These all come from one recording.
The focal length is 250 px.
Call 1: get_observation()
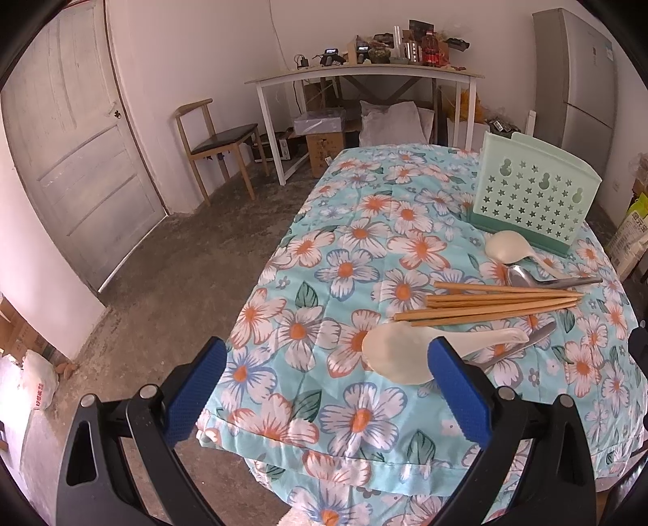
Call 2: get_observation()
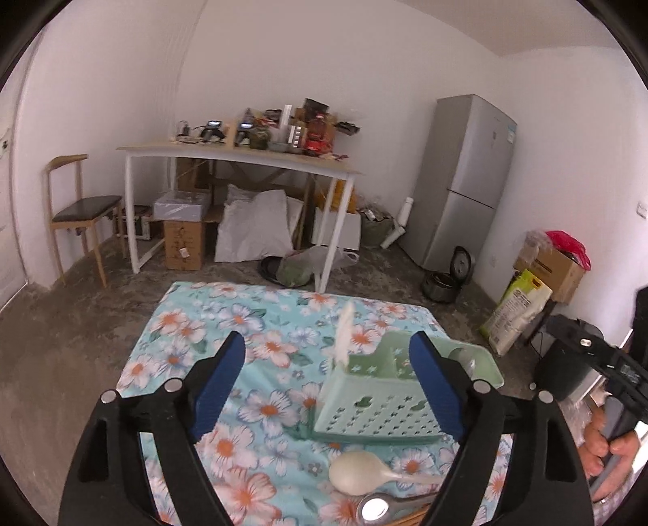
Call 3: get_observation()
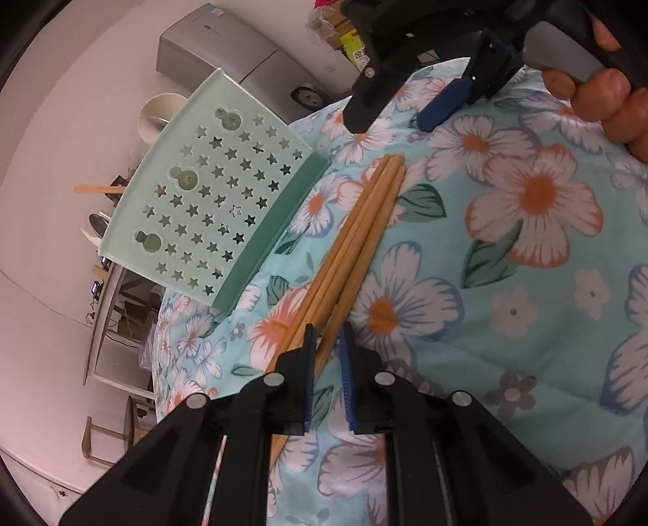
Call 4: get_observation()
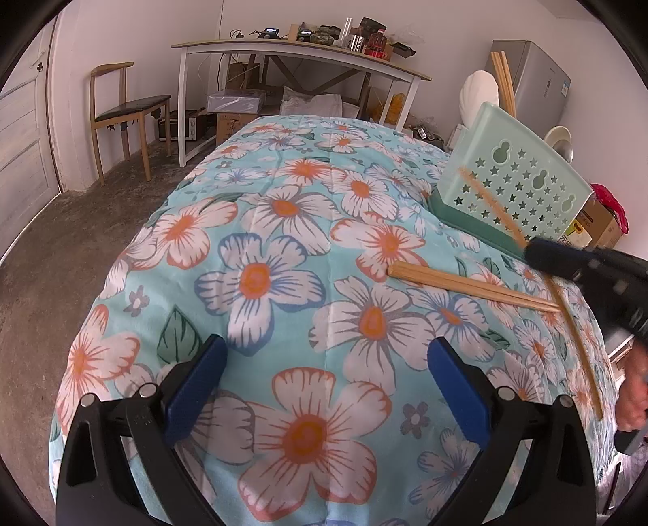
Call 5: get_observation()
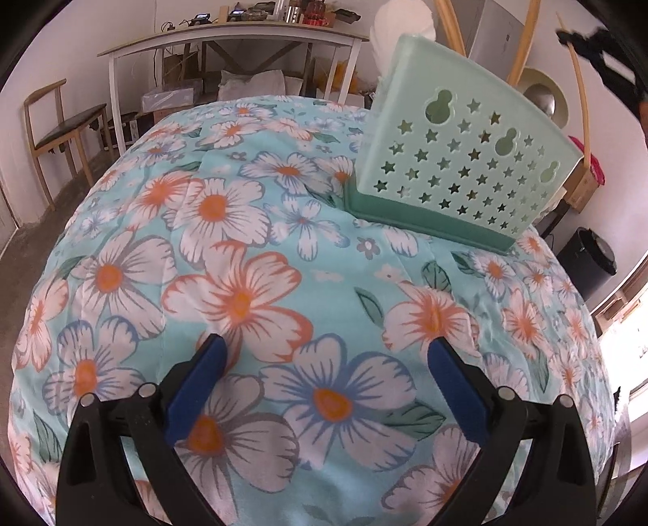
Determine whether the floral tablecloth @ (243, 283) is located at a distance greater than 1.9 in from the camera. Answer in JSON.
{"answer": true}
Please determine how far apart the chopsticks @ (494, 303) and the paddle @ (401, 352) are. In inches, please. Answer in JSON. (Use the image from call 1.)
{"answer_in": 4.5}
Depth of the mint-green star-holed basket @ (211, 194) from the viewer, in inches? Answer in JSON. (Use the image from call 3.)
{"answer_in": 6.9}
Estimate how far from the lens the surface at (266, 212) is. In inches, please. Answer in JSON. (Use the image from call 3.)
{"answer_in": 8.1}
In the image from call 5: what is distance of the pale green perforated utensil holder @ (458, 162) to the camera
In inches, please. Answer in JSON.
{"answer_in": 5.6}
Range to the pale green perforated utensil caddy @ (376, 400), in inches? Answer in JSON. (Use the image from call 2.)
{"answer_in": 7.6}
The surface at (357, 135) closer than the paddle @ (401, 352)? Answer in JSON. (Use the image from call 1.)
{"answer": false}
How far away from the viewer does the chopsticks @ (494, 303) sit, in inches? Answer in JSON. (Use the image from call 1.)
{"answer_in": 8.2}
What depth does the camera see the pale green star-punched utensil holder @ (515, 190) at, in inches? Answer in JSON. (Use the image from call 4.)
{"answer_in": 7.4}
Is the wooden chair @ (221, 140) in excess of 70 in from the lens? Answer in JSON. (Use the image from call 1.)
{"answer": false}
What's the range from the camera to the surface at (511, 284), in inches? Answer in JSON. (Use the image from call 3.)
{"answer_in": 2.8}
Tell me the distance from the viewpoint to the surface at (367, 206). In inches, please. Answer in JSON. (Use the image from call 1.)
{"answer_in": 13.2}
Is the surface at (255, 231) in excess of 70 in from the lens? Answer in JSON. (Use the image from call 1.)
{"answer": false}
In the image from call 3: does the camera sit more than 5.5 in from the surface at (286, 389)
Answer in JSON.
{"answer": false}
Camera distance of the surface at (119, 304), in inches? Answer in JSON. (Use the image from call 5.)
{"answer_in": 3.5}
